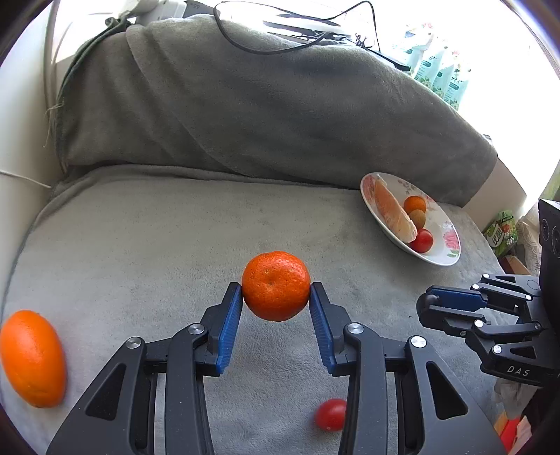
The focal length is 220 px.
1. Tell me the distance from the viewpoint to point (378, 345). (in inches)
2.6 inches
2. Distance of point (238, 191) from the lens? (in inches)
9.7 inches
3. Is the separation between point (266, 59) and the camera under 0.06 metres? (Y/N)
N
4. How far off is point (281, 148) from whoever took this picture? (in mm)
240 millimetres
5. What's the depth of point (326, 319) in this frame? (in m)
0.085 metres
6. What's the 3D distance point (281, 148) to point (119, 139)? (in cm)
20.1 centimetres
